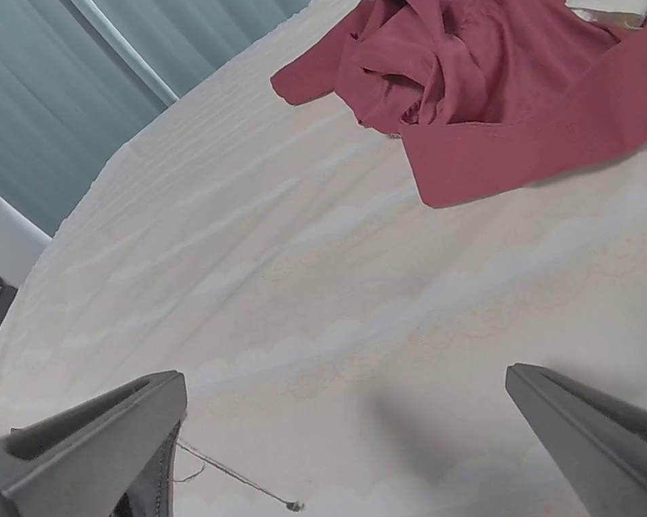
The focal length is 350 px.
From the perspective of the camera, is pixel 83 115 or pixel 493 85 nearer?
pixel 493 85

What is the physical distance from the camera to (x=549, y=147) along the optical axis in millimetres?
129

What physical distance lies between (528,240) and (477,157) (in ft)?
0.14

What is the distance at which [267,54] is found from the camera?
735mm

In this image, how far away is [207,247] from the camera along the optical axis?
0.31 m

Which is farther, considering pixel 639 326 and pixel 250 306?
pixel 250 306

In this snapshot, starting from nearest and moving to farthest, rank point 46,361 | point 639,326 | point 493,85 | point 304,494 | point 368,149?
point 639,326 < point 304,494 < point 493,85 < point 368,149 < point 46,361

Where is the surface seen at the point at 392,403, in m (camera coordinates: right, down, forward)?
(0.027, 0.059, 0.140)

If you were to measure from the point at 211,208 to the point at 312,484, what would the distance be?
0.949 ft

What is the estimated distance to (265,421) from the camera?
6.61 inches

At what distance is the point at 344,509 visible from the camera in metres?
0.12

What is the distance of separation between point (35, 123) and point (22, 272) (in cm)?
102.1

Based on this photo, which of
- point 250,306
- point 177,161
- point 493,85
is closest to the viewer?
point 493,85

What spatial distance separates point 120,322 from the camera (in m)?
0.33

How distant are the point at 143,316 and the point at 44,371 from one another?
0.24 m

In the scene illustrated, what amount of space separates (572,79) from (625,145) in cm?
6.1

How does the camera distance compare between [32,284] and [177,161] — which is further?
[32,284]

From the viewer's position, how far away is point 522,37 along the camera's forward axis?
17.1 cm

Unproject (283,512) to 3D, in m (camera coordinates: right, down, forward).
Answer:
(-0.017, 0.107, 0.134)

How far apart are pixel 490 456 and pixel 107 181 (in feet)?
3.92

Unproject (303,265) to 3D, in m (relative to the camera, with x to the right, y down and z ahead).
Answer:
(-0.013, 0.004, 0.221)

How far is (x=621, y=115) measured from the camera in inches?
4.41

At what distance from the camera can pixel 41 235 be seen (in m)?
2.06
